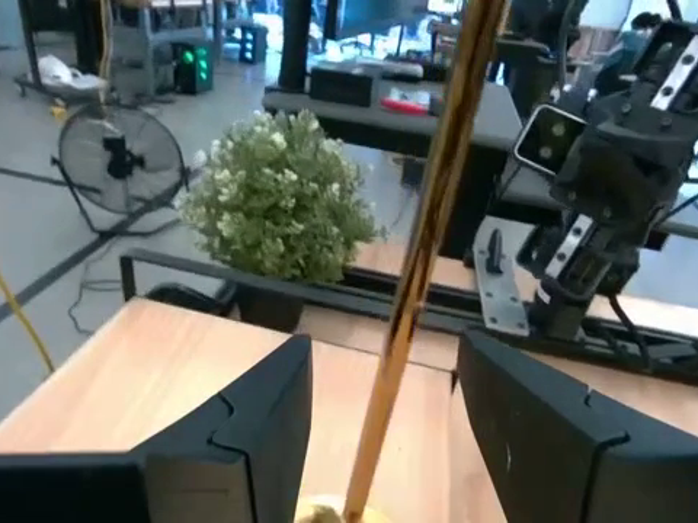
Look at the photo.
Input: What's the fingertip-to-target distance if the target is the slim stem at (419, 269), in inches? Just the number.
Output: 1.1
